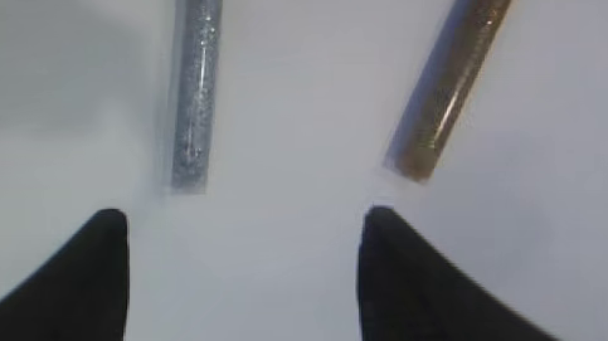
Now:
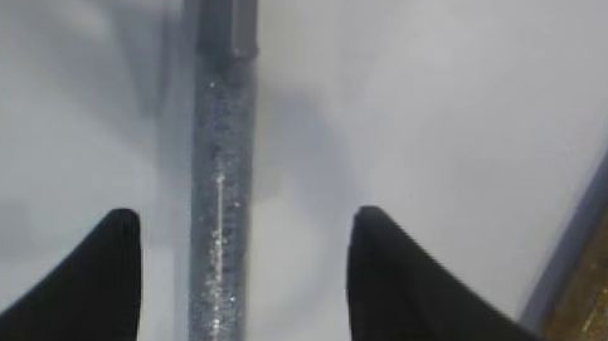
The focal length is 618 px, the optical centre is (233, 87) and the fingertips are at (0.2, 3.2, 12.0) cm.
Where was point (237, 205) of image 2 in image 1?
[212, 30]
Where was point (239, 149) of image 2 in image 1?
out of view
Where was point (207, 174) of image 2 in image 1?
[195, 13]
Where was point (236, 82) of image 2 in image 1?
out of view
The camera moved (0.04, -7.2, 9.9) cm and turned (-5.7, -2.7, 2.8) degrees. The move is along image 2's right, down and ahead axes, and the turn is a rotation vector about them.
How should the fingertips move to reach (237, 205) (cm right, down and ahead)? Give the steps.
Match in image 1: (212, 30)
Lens distortion: small
Without the rotation = (212, 30) rotated by (5.7, 2.7, -2.8) degrees = (237, -32)
Parallax in y = -32 - 205 = -237 px
Pixels from centre = -32 - 87 = -119 px
Depth = (focal length · move down - pixels from centre · move ahead) / parallax = (618 · (-7.2) - (-119) · 9.9) / (-237) = (-4449.6 - (-1178.1)) / (-237) = -3271.5 / (-237) = 13.8 cm
Right of the camera = (x - centre x) · depth / focal length = (237 - 233) · 13.8 / 618 = 0.1 cm
Down from the camera = (y - centre y) · depth / focal length = (205 - 87) · 13.8 / 618 = 2.6 cm
From the fingertips = (right, down, depth) - fingertips = (0.1, 2.6, 13.8) - (0.2, 3.2, 12.0) = (-0.1, -0.6, 1.8) cm
Between the fingers? no
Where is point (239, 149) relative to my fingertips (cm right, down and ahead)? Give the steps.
Match in image 1: out of view, so can't triangulate
Depth by eye ≈ 14.0 cm
Right of the camera = (x - centre x) · depth / focal length = (239 - 233) · 14.0 / 618 = 0.1 cm
Down from the camera = (y - centre y) · depth / focal length = (149 - 87) · 14.0 / 618 = 1.4 cm
From the fingertips = (right, down, depth) - fingertips = (0.1, 1.4, 14.0) - (0.2, 3.2, 12.0) = (-0.1, -1.8, 2.0) cm
Between the fingers? no
